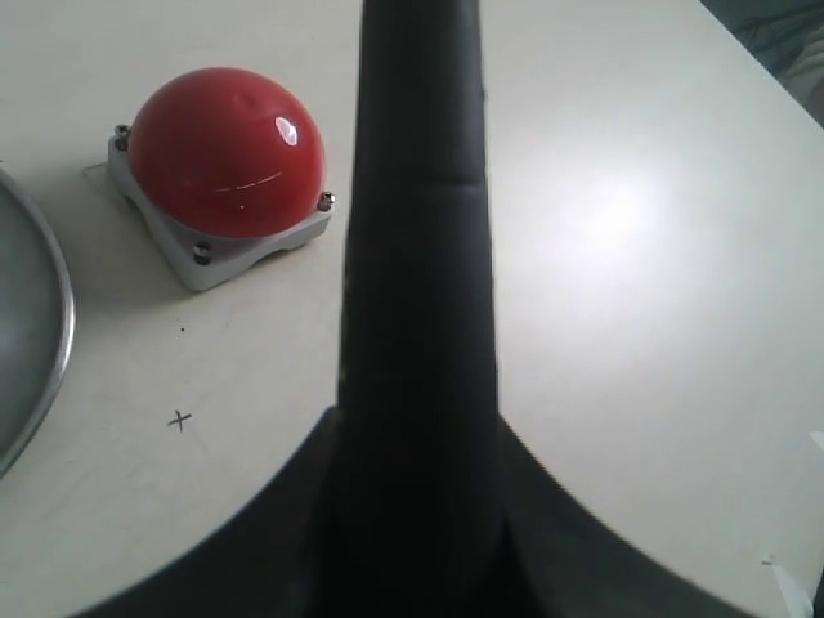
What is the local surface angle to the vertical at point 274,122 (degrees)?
75 deg
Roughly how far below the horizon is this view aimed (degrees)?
54 deg
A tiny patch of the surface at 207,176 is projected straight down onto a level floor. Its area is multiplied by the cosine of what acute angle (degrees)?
44 deg
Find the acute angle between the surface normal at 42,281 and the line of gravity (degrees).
26 deg
